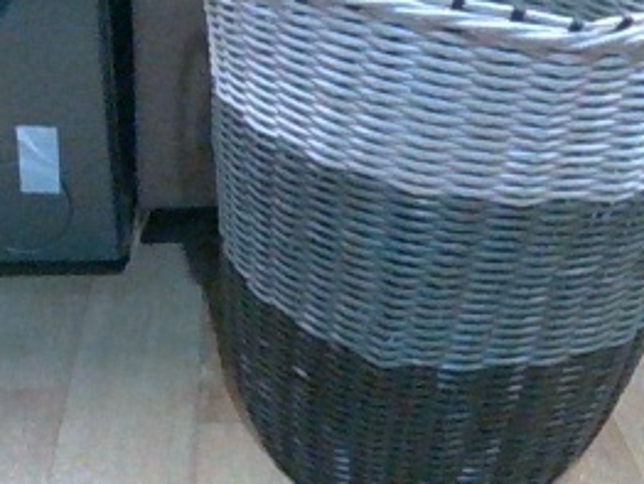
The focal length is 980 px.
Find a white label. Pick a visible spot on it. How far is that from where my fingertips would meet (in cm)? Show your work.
Where the fingertips would meet: at (294, 453), depth ≈ 10.0 cm
White label: at (38, 141), depth ≈ 97.2 cm
Forward = object depth - fingertip depth = 97.2 - 10.0 = 87.2 cm
Right of the fingertips ≈ -18.5 cm
Down from the fingertips ≈ -11.4 cm
Distance = sqrt(forward^2 + right^2 + down^2) = sqrt(87.2^2 + (-18.5)^2 + (-11.4)^2) = 89.9 cm
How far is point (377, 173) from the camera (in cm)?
62.1
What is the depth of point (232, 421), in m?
0.88
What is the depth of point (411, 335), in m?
0.68
